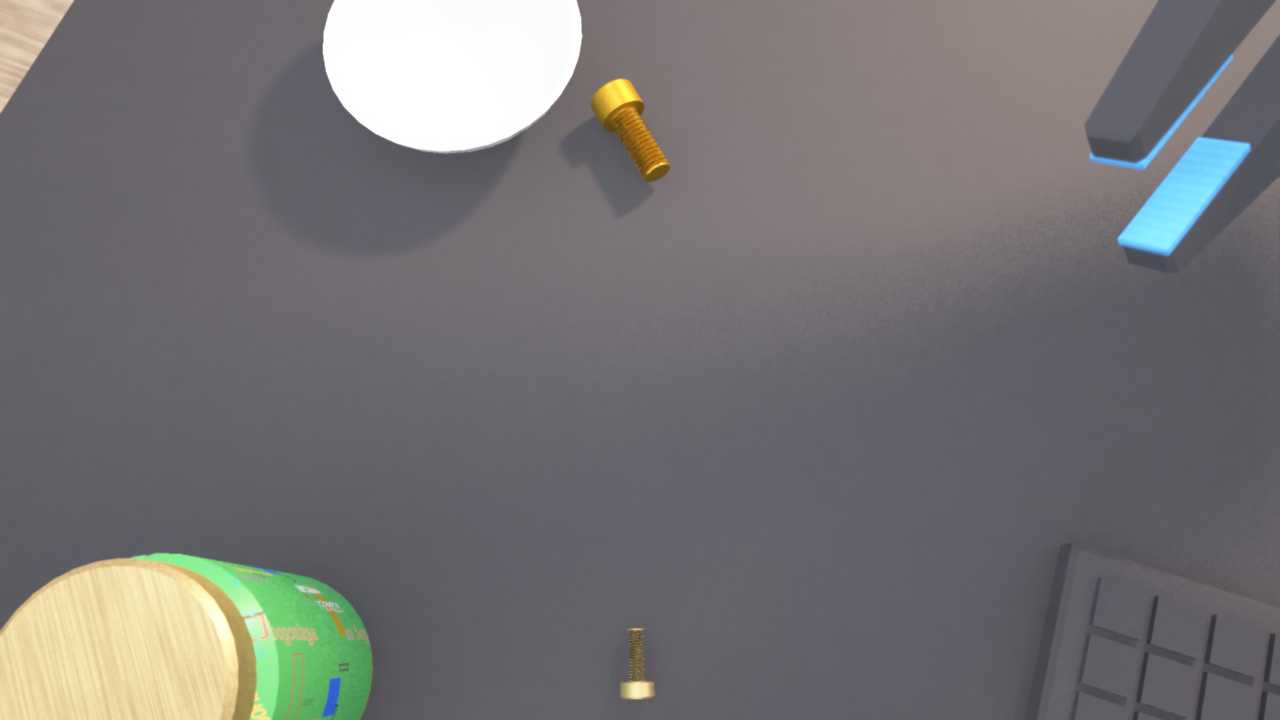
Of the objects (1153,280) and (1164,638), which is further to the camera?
(1153,280)

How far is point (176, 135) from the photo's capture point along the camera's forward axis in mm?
386

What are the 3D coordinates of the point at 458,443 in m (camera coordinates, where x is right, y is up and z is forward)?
(-0.067, -0.031, 0.348)

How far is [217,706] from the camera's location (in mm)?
219

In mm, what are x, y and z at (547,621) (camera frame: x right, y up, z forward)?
(-32, -91, 329)

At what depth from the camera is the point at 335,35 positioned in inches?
14.39

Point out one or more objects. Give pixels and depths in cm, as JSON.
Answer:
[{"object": "bowl", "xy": [450, 67], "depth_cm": 38.8}]

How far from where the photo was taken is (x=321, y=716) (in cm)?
27.4

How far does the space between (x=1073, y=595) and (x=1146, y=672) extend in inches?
1.22

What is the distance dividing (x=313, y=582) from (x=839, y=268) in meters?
0.22

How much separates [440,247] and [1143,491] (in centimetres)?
27.7

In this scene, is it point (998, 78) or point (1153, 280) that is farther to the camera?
point (998, 78)

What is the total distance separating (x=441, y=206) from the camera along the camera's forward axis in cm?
37.5

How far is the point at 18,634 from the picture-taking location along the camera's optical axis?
22.4 centimetres

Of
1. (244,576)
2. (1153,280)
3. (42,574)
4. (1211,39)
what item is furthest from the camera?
(1153,280)

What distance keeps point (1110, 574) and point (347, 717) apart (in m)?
0.26

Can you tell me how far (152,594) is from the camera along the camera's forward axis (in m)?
0.23

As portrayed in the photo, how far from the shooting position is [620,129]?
370 millimetres
